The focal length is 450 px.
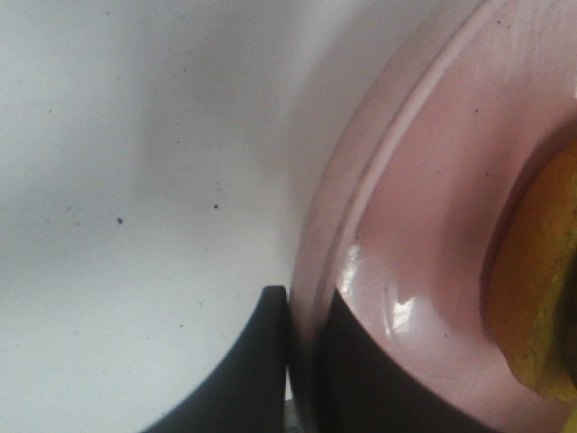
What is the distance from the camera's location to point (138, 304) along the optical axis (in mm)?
158

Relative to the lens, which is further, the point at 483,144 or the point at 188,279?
the point at 188,279

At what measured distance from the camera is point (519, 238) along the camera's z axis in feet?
0.452

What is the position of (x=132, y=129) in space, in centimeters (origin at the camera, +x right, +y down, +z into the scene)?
(-4.6, -2.1, 13.4)

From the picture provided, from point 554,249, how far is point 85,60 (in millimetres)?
139

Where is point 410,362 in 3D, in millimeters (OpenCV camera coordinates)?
(37, 50, 139)

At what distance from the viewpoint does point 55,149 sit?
4.95 inches

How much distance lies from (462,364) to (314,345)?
0.271 ft

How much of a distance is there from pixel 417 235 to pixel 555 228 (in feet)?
0.130

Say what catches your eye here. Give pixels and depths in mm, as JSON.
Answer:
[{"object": "burger", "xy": [541, 289], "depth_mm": 129}, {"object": "plate", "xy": [424, 225], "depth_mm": 129}]

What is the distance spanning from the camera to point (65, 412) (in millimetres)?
160

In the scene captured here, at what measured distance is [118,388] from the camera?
6.60 inches

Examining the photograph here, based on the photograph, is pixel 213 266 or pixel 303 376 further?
pixel 213 266

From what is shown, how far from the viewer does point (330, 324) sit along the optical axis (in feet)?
0.307

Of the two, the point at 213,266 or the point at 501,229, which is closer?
the point at 501,229

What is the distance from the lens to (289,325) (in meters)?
0.100

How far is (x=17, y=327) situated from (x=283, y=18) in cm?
12.7

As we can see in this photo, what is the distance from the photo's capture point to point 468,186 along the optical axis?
0.131 m
